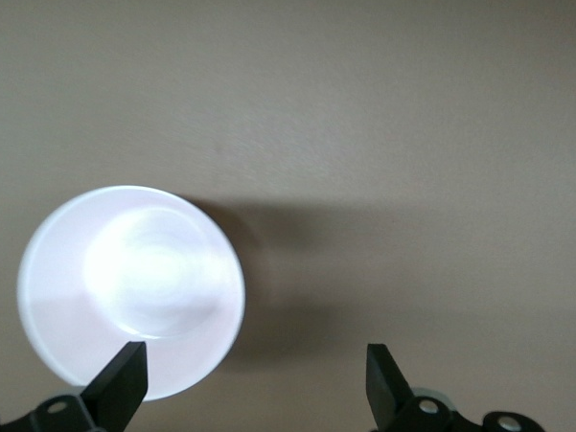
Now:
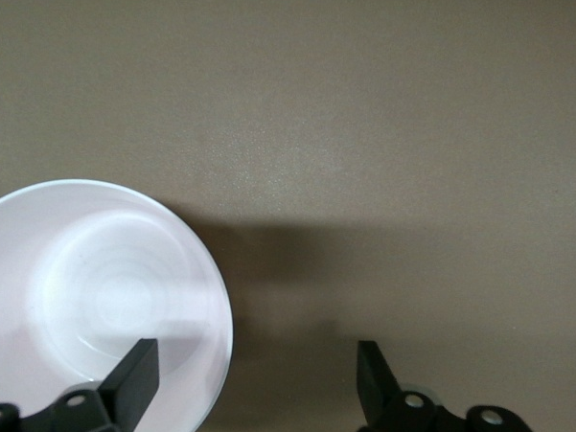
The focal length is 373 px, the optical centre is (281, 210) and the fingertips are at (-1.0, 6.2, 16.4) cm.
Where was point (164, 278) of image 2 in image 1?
[189, 258]
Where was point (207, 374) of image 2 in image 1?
[220, 332]
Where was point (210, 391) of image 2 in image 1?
[223, 344]
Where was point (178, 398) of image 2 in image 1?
[197, 349]
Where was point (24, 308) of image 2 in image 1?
[84, 279]
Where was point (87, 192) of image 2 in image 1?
[127, 193]
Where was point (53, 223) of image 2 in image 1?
[104, 217]
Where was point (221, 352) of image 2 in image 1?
[233, 317]
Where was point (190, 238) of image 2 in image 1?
[210, 227]
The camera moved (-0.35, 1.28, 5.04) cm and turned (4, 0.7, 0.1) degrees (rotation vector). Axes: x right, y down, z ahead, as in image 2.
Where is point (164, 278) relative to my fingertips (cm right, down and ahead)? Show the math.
Match in image 1: (189, 258)
Lens distortion: small
Corrected for the turn = (189, 258) rotated by (-4, -0.7, -0.1) degrees = (183, 285)
Shift in x = 183 - 164 = 19 px
Pixels from centre = 183 - 281 = -98 px
Depth = (focal length × move right - pixels from centre × move ahead) / shift = (373 × (-0.35) - (-98) × 5.04) / 19 = (-130.55 - (-493.92)) / 19 = 363.37 / 19 = 19.1 cm
Right of the camera = (x - centre x) × depth / focal length = (164 - 281) × 19.1 / 373 = -6.0 cm
Down from the camera = (y - centre y) × depth / focal length = (278 - 210) × 19.1 / 373 = 3.5 cm
From the fingertips = (right, down, depth) - fingertips = (-6.0, 3.5, 19.1) - (-1.0, 6.2, 16.4) = (-5.0, -2.7, 2.7) cm
Would closing now pinch that exact spot? no
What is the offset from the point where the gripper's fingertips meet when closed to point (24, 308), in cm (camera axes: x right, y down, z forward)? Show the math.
Match in image 1: (84, 279)
Lens distortion: small
Corrected for the turn = (84, 279) rotated by (-4, -0.7, -0.1) degrees = (75, 307)
Shift in x = 75 - 24 = 51 px
Pixels from centre = 75 - 281 = -206 px
Depth = (focal length × move right - pixels from centre × move ahead) / shift = (373 × (-0.35) - (-206) × 5.04) / 51 = (-130.55 - (-1038.24)) / 51 = 907.69 / 51 = 17.8 cm
Right of the camera ≈ -12.5 cm
Down from the camera ≈ 4.8 cm
From the fingertips = (right, down, depth) - fingertips = (-12.5, 4.8, 17.8) - (-1.0, 6.2, 16.4) = (-11.5, -1.4, 1.4) cm
Would closing now pinch that exact spot? no
